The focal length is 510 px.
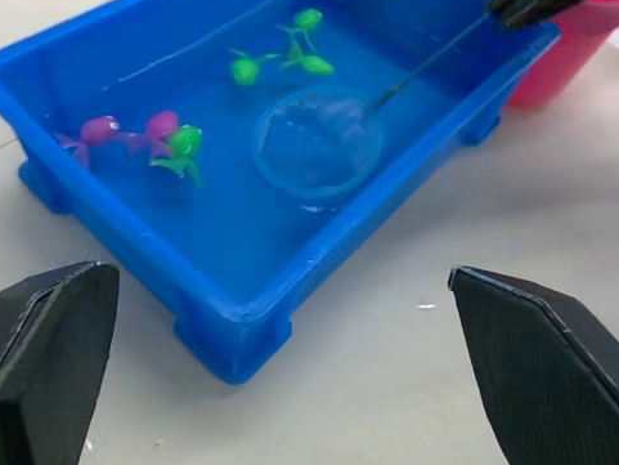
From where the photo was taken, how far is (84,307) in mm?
78

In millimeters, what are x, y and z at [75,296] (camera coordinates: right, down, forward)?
(-36, 10, 74)

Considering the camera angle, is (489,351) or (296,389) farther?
(296,389)

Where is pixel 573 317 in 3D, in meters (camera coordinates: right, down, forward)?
(0.037, 0.012, 0.073)

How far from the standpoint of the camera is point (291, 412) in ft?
0.793

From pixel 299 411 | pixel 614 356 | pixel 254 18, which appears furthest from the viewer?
pixel 254 18

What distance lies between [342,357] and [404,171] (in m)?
0.099

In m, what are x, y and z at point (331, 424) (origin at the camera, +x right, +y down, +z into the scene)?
(0.010, 0.093, 0.242)

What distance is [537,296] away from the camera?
0.078 metres

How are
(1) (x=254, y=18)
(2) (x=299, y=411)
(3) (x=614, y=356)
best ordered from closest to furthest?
(3) (x=614, y=356) < (2) (x=299, y=411) < (1) (x=254, y=18)

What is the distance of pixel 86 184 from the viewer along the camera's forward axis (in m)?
0.212

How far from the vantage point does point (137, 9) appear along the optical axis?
0.279 m

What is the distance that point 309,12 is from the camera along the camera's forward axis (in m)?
0.387

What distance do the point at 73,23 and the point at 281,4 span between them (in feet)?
0.529

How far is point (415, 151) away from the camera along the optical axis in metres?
0.252

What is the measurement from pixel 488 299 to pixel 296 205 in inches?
8.46

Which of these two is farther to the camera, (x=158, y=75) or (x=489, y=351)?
(x=158, y=75)

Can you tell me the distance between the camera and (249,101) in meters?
0.338

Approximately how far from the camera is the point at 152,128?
0.295 meters

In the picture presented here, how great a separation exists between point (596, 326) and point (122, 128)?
0.958 ft

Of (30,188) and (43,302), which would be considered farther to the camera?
(30,188)

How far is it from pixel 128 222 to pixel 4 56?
0.118m

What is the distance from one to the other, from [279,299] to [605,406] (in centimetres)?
14.7
